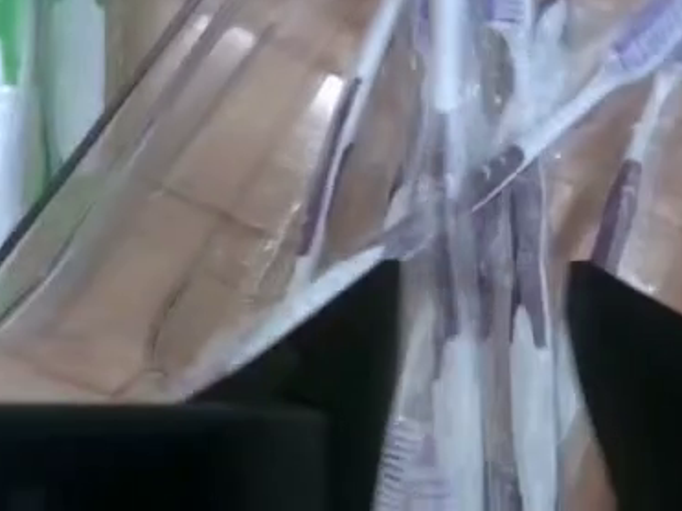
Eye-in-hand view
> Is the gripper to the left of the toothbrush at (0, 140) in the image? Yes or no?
No
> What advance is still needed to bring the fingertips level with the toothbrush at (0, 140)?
5.0 cm in the pointing direction.
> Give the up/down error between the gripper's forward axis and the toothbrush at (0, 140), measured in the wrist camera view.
Go 1.2 cm up.
